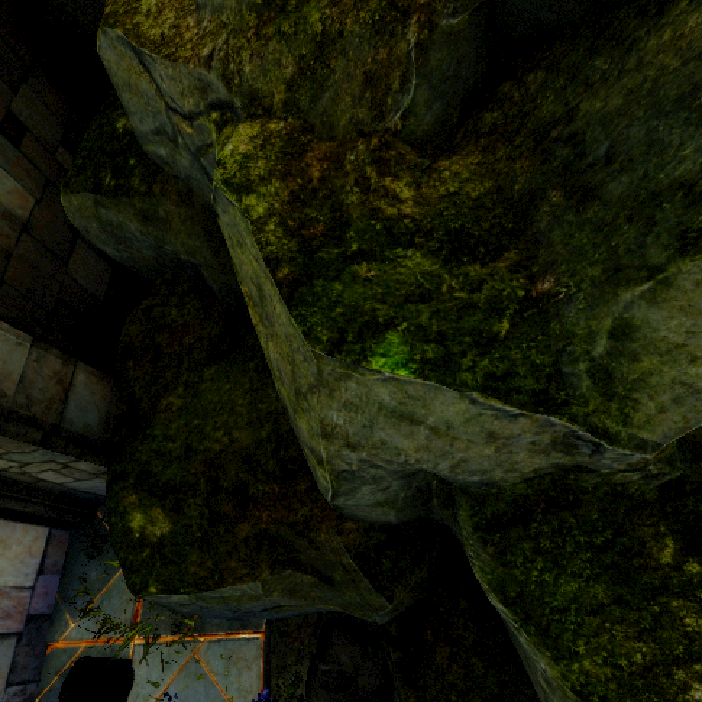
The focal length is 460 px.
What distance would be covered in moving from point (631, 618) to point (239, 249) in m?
2.04

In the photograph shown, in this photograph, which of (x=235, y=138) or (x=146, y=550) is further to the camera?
(x=146, y=550)

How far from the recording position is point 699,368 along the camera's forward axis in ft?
4.66

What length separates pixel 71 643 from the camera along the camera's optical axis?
13.5 feet

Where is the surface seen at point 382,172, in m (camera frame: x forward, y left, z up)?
(1.84, -0.13, 0.73)

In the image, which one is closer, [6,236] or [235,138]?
[235,138]

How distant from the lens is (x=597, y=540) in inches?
69.7

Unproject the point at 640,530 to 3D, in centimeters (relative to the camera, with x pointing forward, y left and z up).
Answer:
(174, -100, -61)

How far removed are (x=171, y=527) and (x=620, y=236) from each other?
294 cm

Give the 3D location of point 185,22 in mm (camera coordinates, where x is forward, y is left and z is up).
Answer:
(2079, 809, 1610)

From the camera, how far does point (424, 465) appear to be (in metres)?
1.91

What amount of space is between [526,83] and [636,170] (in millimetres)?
627

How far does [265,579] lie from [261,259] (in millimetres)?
2162

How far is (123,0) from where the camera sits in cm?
234

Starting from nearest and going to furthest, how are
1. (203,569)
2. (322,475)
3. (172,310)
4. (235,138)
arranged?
(235,138) → (322,475) → (203,569) → (172,310)

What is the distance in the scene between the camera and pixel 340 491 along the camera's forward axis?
228 cm

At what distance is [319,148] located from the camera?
1885 mm

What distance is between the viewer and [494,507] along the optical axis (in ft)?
6.36

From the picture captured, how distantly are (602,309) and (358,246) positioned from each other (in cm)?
86

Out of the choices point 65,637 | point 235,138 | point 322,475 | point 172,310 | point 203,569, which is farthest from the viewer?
point 65,637

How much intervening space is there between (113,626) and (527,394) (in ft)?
13.4

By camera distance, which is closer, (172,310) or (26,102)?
(172,310)

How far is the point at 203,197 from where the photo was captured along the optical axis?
3072mm
